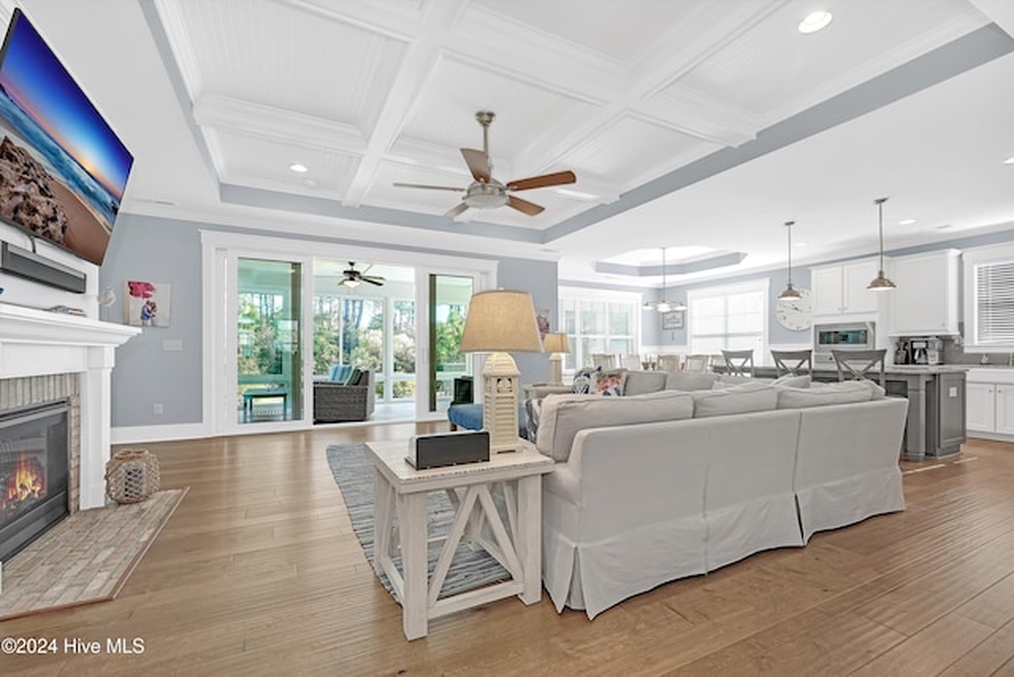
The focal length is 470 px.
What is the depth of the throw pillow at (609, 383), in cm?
466.8
